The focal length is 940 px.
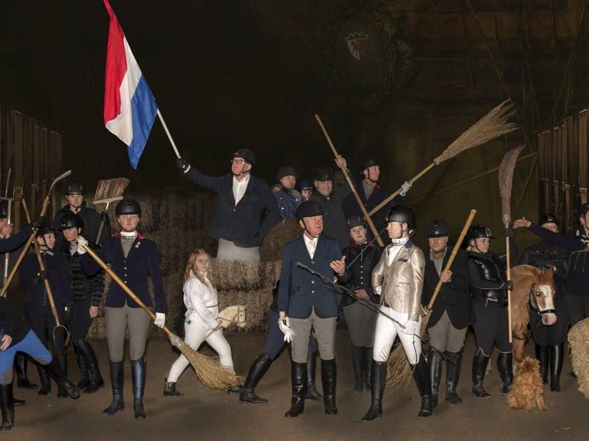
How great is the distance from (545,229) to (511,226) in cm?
59

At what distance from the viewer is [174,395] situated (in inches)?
346

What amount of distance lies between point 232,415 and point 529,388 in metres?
2.57

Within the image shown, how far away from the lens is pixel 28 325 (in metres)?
7.90

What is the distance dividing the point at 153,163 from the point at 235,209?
862 cm

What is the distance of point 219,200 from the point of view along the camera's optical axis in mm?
9990

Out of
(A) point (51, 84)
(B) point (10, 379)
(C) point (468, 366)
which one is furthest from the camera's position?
(A) point (51, 84)

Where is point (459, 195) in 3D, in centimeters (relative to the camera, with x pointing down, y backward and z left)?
(-54, -2062, -362)

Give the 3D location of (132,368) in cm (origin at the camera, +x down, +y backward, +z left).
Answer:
(126, -802, 138)

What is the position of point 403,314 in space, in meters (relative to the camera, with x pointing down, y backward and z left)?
(0.77, -7.64, -0.89)

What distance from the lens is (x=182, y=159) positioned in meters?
9.29

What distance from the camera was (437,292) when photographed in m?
8.17

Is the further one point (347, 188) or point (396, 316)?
point (347, 188)

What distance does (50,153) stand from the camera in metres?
18.6

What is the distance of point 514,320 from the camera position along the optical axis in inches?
346

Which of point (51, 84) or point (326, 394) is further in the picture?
point (51, 84)

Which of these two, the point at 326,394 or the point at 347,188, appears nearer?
the point at 326,394

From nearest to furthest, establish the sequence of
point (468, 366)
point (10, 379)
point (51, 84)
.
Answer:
point (10, 379) → point (468, 366) → point (51, 84)

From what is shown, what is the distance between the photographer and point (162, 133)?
725 inches

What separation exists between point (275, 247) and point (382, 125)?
980 centimetres

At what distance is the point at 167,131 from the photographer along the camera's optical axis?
884 cm

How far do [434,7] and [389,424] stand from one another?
48.1 feet

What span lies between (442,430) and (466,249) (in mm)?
1803
